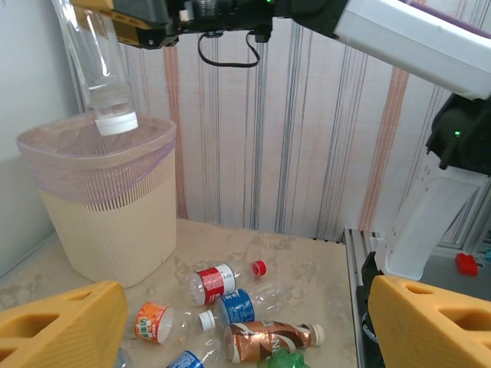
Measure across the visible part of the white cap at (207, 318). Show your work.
True span ≈ 2.9 cm
Edge pixels: (205, 311), (210, 328)
Span in pixels = √((210 - 205)² + (328 - 311)²) = 18 px
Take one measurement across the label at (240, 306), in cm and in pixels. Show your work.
True span ≈ 4.3 cm
Edge pixels: (227, 311), (251, 303)
Span in pixels = √((251 - 227)² + (311 - 303)²) = 25 px
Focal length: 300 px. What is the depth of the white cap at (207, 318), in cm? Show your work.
Depth = focal length · true span / span in pixels = 300 · 2.9 / 18 = 48.3 cm
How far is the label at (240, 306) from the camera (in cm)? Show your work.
Depth = focal length · true span / span in pixels = 300 · 4.3 / 25 = 51.6 cm
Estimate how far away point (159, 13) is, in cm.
26.1
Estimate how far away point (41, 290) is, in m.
0.602
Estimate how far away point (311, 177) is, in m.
0.774
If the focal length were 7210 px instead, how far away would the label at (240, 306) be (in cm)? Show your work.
Depth = focal length · true span / span in pixels = 7210 · 4.3 / 25 = 1240.1 cm
